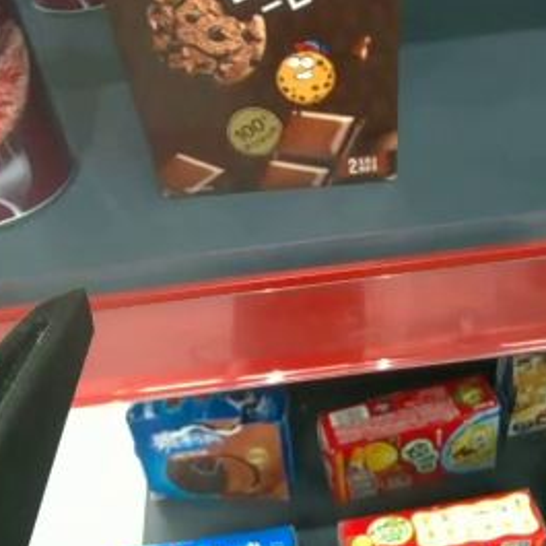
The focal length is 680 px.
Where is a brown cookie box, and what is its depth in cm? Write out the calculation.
Position in the image: (246, 134)
Edge pixels: (132, 87), (396, 87)
Size in pixels = 396 − 132 = 264 px
True size ≈ 8.4 cm
Distance = focal length × true size / size in pixels = 680 × 8.4 / 264 = 21.6 cm
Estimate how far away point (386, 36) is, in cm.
20.2
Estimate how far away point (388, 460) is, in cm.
53.8
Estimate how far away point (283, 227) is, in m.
0.231
